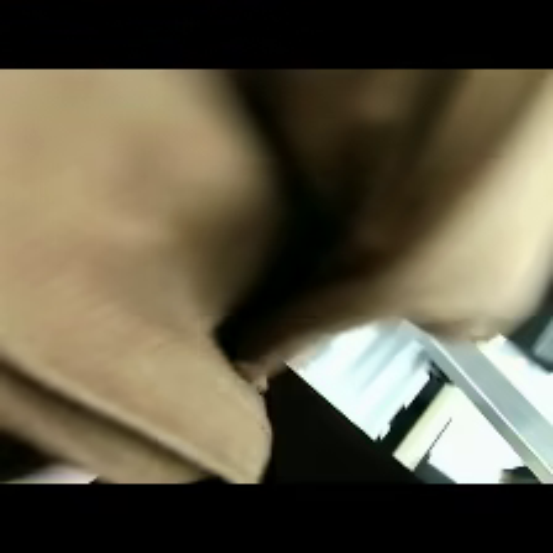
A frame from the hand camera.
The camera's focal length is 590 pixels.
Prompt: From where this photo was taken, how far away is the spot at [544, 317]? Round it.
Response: About 55 centimetres.

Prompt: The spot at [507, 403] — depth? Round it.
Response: About 43 centimetres.

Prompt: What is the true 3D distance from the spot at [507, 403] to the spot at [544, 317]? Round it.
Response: About 16 centimetres.

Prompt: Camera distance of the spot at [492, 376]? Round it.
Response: About 45 centimetres.

